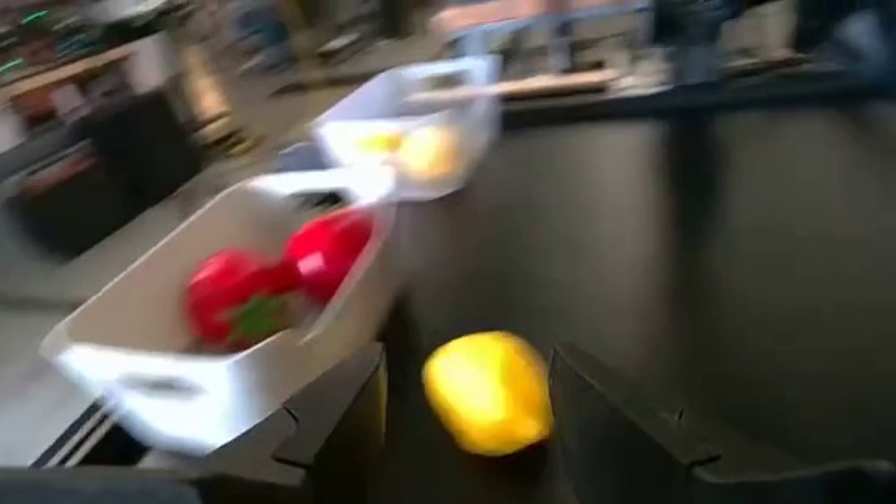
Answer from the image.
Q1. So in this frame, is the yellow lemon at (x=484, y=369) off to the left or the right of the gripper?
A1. Right.

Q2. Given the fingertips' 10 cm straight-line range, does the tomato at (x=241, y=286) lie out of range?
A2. Yes.

